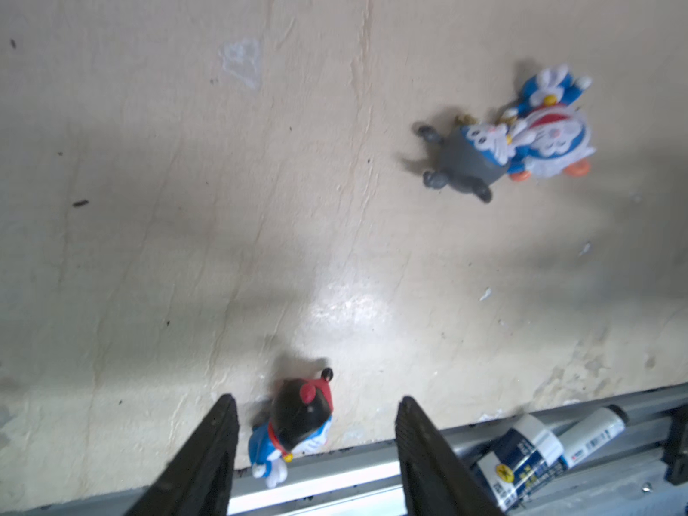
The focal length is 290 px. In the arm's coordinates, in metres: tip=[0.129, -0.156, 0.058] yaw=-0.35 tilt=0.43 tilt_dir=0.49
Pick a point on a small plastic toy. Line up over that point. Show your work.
Small plastic toy: at (295, 432)
Spot straight below the gripper: (291, 345)
Offset right in the image ≈ -0.004 m
Offset up in the image ≈ -0.024 m
Image right, in the arm's axes = (cos(yaw), sin(yaw)) = (cos(-0.35), sin(-0.35)) = (0.939, -0.343)
Image up, in the arm's axes = (-sin(yaw), cos(yaw)) = (0.343, 0.939)
Move = offset right × image right + offset up × image up = -0.004 × (0.939, -0.343) + (-0.024) × (0.343, 0.939) = (-0.012, -0.021) m
New position = tip + move = (0.129, -0.156) + (-0.012, -0.021) = (0.117, -0.177) m
Length of the move = √((-0.012)² + (-0.021)²) = 0.024 m
Lined up before the move (within 0.02 m)? 0.024 ≥ 0.02, so no
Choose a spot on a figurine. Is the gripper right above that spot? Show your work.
Figurine: at (559, 149)
Spot straight below the gripper: (291, 345)
Offset right in the image ≈ 0.122 m
Offset up in the image ≈ 0.087 m
Image right, in the arm's axes = (cos(yaw), sin(yaw)) = (cos(-0.35), sin(-0.35)) = (0.939, -0.343)
Image up, in the arm's axes = (-sin(yaw), cos(yaw)) = (0.343, 0.939)
Move = offset right × image right + offset up × image up = 0.122 × (0.939, -0.343) + 0.087 × (0.343, 0.939) = (0.144, 0.040) m
New position = tip + move = (0.129, -0.156) + (0.144, 0.040) = (0.273, -0.116) m
Length of the move = √(0.144² + 0.040²) = 0.149 m
Lined up (within 0.02 m)? 0.149 ≥ 0.02, so no
